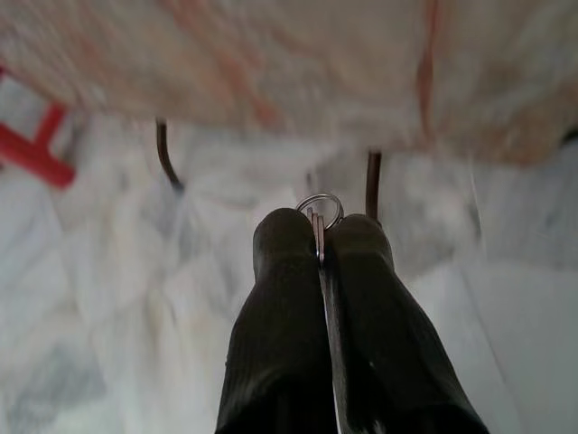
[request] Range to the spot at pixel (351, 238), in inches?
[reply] 3.4
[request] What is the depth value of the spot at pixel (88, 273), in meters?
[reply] 0.917
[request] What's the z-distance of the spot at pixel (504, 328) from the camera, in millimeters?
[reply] 643
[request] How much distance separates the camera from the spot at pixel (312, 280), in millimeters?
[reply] 70
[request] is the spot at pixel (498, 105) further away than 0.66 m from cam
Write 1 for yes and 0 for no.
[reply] 0
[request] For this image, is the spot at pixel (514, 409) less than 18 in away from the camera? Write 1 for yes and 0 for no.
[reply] 0
